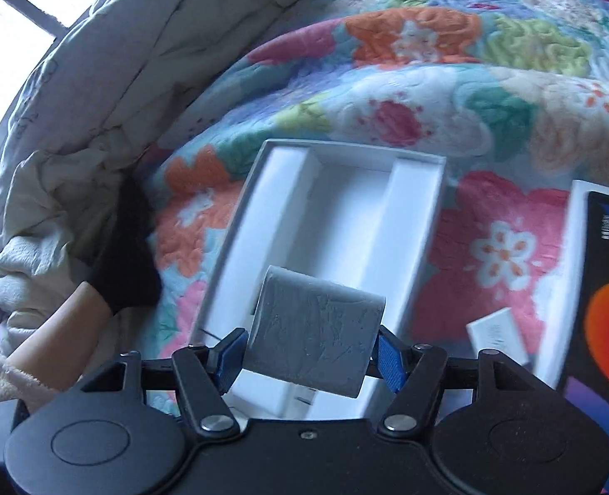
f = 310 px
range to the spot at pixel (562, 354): 13.1 cm.
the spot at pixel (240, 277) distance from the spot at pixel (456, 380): 20.8 cm.
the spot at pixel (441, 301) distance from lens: 21.3 cm.
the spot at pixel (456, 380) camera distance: 8.1 cm.
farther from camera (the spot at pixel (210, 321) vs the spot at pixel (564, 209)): The spot at pixel (210, 321).
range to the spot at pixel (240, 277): 26.2 cm.
